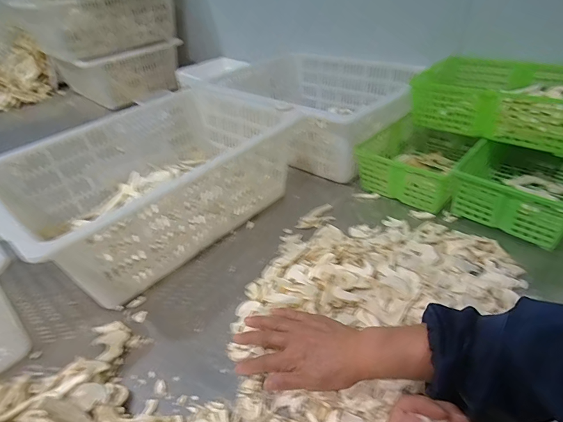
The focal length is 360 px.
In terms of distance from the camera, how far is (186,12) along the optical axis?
161.1 cm

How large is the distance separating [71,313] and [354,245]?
512 millimetres

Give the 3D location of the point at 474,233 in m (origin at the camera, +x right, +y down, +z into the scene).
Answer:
(0.370, 0.044, 0.671)

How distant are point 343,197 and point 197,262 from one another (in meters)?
0.35

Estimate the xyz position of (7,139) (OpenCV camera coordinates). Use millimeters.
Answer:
(-1033, -268, 1414)

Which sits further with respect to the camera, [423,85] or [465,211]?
[423,85]

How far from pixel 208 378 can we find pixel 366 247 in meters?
0.35

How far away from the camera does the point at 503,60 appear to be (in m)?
0.82

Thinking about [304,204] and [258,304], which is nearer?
[258,304]

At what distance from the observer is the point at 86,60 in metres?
1.40

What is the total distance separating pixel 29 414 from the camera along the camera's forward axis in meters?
0.41

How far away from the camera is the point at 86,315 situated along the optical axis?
62.0 centimetres

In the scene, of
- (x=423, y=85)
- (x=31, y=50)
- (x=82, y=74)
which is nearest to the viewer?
(x=423, y=85)

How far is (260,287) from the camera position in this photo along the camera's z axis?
0.62m

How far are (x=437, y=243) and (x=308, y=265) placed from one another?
0.798 ft

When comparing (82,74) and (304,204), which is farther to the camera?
(82,74)

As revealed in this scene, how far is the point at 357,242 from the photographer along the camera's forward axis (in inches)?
26.65

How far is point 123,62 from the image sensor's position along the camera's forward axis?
1486 mm

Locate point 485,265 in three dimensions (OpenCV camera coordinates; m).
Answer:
(0.349, 0.094, 0.594)

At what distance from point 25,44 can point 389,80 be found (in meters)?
1.81

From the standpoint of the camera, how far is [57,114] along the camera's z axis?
4.959 ft

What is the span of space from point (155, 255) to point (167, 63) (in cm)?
120.5

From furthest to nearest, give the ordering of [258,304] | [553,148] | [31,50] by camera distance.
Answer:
[31,50]
[553,148]
[258,304]
